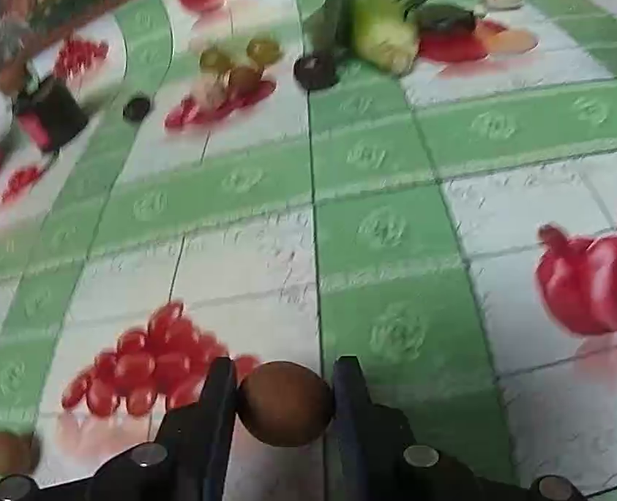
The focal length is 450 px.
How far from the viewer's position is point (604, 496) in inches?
3.81

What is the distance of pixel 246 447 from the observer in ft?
0.465

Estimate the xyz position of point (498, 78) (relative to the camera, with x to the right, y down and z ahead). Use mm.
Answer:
(113, -101, 237)

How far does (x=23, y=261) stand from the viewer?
0.259m

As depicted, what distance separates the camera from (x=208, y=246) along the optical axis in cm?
21.1

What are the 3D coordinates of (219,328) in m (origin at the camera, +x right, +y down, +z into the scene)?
(-0.035, 0.031, 0.177)

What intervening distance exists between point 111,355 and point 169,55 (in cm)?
34.0

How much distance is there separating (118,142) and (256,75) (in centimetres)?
12.0

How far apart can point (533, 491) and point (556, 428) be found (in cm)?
6.1

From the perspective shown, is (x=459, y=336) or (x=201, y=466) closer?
(x=201, y=466)

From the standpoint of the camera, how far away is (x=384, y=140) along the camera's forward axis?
22.5 cm

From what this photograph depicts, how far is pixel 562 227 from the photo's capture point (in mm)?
161

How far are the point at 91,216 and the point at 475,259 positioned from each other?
22.7 centimetres

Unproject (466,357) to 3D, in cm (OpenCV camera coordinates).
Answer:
(5.3, 3.5, 14.1)

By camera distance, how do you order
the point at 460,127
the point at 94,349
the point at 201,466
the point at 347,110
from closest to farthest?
1. the point at 201,466
2. the point at 94,349
3. the point at 460,127
4. the point at 347,110

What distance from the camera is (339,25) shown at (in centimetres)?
26.4

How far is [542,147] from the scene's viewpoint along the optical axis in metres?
0.192

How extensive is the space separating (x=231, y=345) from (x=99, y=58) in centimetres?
42.6

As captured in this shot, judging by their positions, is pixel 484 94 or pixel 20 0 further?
pixel 20 0

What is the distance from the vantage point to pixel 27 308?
0.739 ft

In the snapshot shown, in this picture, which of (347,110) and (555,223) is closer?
(555,223)

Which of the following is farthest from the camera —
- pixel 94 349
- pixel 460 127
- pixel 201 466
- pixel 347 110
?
pixel 347 110

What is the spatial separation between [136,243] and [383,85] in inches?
6.82
